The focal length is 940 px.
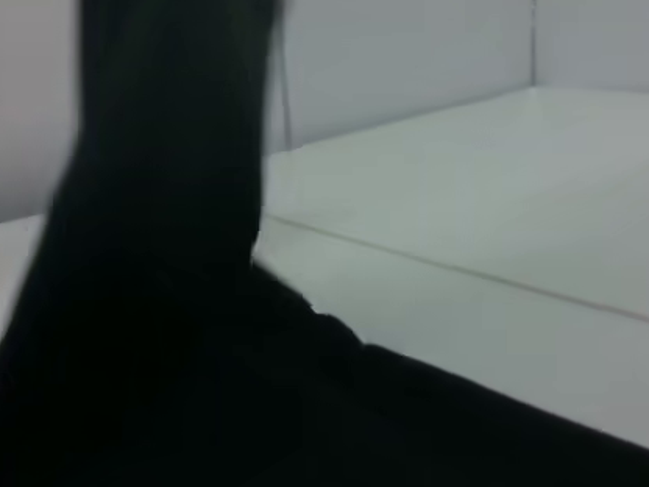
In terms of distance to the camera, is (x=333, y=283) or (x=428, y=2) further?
(x=428, y=2)

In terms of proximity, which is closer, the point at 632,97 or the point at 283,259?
the point at 283,259

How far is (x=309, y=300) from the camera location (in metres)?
0.574

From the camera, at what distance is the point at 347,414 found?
1.376 ft

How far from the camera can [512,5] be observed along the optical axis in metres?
1.181

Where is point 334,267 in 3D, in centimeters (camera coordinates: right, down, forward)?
(0.7, 1.6, 62.9)

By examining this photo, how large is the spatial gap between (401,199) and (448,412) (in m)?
0.385

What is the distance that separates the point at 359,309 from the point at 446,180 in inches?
11.89

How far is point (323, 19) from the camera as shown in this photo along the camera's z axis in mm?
1017

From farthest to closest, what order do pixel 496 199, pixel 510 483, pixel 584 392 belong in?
pixel 496 199, pixel 584 392, pixel 510 483

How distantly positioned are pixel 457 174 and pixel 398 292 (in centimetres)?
29.3

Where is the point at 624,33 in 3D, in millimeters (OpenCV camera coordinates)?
(357, -250, 1134)

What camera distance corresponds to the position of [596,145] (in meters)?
0.910

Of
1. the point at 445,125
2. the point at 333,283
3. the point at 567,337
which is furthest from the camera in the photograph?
the point at 445,125

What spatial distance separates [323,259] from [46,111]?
0.358m

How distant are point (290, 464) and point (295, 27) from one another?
690 mm

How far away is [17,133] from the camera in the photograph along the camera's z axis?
2.796 feet

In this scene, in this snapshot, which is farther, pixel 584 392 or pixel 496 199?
pixel 496 199

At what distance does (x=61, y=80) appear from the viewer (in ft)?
2.842

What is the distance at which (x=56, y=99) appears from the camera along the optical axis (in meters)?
0.867

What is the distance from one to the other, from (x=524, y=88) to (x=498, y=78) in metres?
0.052

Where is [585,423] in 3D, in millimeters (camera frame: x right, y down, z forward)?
(112, 77, 410)

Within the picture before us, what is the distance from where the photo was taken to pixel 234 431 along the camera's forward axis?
1.369ft
